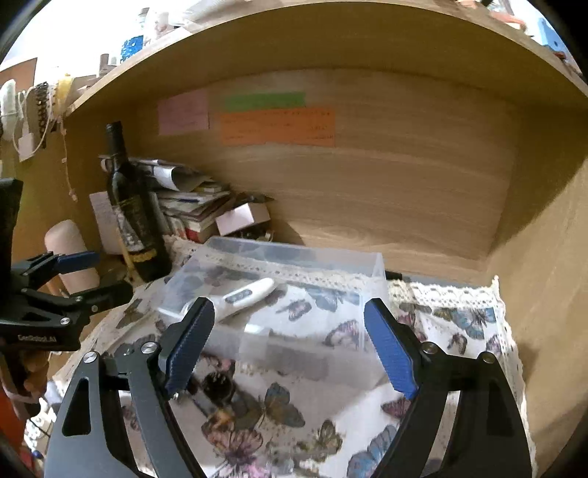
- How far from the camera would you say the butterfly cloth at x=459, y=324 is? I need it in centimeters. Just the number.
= 25.0
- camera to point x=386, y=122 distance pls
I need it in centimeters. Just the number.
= 27.8
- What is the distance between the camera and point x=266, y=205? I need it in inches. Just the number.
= 16.5
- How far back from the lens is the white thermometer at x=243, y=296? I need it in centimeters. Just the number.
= 30.2
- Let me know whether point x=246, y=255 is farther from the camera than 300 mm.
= yes
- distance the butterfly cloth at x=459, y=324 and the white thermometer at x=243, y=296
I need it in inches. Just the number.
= 12.8
